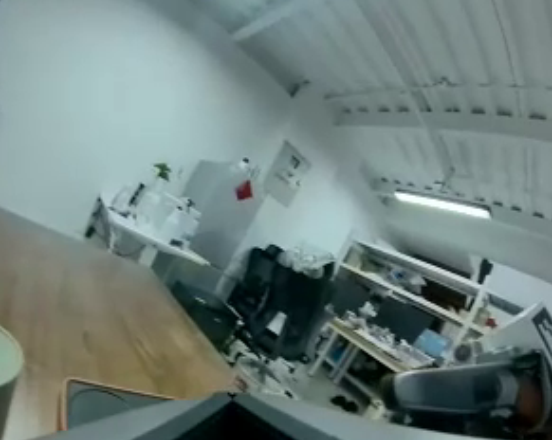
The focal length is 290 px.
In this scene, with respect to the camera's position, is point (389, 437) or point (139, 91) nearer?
point (389, 437)

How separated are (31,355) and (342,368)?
408.0cm

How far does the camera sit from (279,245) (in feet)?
12.015

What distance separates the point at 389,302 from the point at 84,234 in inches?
139.36

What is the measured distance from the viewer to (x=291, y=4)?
225.4cm

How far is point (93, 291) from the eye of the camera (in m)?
0.553

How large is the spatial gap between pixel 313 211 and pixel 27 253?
356.8 centimetres

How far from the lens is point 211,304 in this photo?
202.2cm

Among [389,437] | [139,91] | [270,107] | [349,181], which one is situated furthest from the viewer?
[349,181]

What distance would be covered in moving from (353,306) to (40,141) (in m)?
3.922

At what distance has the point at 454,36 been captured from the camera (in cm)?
192.4

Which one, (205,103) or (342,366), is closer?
(205,103)

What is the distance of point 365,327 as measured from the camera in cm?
312.0

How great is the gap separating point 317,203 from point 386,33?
7.266 ft

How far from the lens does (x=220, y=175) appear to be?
8.305 feet

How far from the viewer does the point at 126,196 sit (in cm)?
191.9

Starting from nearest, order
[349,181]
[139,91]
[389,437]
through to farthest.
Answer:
[389,437], [139,91], [349,181]

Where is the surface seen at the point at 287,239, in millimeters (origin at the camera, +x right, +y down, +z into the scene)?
(151, 255, 3728)

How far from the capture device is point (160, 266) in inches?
90.50

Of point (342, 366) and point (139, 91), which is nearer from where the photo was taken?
point (139, 91)

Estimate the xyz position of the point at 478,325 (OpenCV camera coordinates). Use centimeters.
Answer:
(245.3, 115.8, 300.4)

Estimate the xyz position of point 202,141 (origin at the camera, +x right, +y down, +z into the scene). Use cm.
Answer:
(-75.8, -84.5, 293.6)

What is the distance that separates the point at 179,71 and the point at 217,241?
1.782 metres
